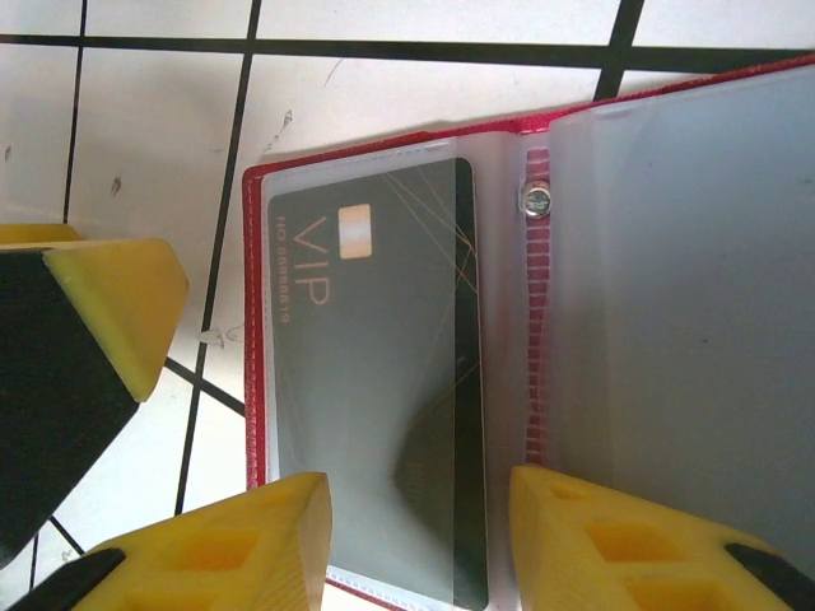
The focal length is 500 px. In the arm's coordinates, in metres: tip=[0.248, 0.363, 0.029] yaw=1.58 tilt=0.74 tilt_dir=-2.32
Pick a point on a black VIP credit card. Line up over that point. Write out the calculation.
Black VIP credit card: pixel (377, 359)
Spot straight below the gripper: (436, 486)
Gap right in the picture ≈ -0.013 m
Gap up in the picture ≈ 0.024 m
Picture right, in the arm's axes = (cos(yaw), sin(yaw)) = (cos(1.58), sin(1.58)) = (-0.009, 1.000)
Picture up, in the arm's axes = (-sin(yaw), cos(yaw)) = (-1.000, -0.009)
Move = gap right · picture right + gap up · picture up = -0.013 · (-0.009, 1.000) + 0.024 · (-1.000, -0.009) = (-0.024, -0.013) m
New position = tip + move = (0.248, 0.363) + (-0.024, -0.013) = (0.224, 0.350) m
Distance to move = √((-0.024)² + (-0.013)²) = 0.027 m
Lined up to begin with (within 0.02 m)? 0.027 ≥ 0.02, so no
